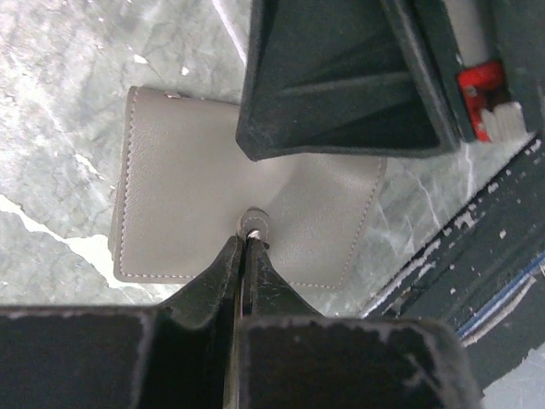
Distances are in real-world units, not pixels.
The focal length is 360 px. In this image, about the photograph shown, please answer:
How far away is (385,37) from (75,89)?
0.118 metres

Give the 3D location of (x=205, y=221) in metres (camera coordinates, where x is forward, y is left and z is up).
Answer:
(0.157, 0.029, -0.007)

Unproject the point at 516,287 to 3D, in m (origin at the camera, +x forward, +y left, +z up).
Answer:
(0.212, -0.142, -0.048)

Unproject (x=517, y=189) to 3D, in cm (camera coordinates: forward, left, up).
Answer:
(19.2, -13.0, 0.8)

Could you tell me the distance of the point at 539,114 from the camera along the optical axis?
69mm

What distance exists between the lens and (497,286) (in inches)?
8.31

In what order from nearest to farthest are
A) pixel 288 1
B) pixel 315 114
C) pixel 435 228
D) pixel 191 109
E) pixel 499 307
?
1. pixel 288 1
2. pixel 315 114
3. pixel 191 109
4. pixel 435 228
5. pixel 499 307

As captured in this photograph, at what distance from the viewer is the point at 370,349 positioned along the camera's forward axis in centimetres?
3.2

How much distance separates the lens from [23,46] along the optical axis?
131 mm

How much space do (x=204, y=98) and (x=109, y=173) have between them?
0.169 ft

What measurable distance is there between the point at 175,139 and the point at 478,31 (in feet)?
0.351

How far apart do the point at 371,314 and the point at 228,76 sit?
0.480 ft

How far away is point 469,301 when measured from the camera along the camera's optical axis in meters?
0.212

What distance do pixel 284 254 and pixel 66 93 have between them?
0.114m

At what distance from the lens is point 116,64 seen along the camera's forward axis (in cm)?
13.9

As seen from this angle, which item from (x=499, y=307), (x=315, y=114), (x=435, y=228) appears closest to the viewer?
(x=315, y=114)

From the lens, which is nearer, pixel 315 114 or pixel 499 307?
pixel 315 114

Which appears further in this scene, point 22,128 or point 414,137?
point 22,128

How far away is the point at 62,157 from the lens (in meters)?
0.146

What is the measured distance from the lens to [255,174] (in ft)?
0.494

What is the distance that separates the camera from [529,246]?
0.676ft

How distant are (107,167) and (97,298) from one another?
6.5cm

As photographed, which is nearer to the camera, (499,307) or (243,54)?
(243,54)
